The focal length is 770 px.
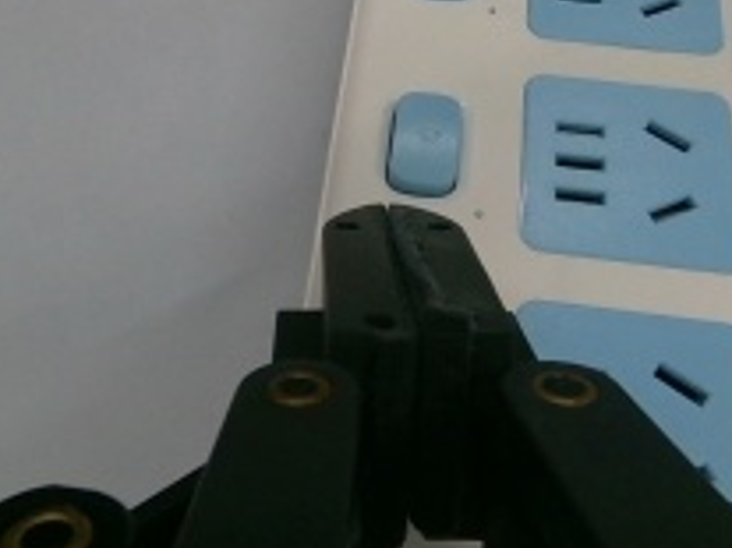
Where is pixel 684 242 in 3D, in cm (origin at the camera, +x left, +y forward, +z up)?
(-4.8, 11.9, 0.5)

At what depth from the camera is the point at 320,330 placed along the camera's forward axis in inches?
3.34

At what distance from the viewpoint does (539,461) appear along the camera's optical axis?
67 mm

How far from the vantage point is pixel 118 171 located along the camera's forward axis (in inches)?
6.22

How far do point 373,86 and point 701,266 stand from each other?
0.196ft

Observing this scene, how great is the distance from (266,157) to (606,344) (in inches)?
3.18

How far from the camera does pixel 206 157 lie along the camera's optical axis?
0.159 metres

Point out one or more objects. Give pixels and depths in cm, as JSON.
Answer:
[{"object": "blue rocker switch", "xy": [422, 143], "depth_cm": 12.3}]

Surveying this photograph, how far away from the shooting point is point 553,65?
0.133 meters

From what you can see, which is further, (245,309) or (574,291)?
(245,309)

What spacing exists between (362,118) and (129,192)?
0.056 metres

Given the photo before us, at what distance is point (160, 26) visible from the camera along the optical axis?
0.175m

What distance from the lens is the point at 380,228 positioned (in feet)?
0.325

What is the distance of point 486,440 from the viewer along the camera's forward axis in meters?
0.079

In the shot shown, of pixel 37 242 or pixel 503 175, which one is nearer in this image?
pixel 503 175

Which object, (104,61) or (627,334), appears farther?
(104,61)

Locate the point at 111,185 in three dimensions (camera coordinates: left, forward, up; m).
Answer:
(0.053, 0.156, 0.018)
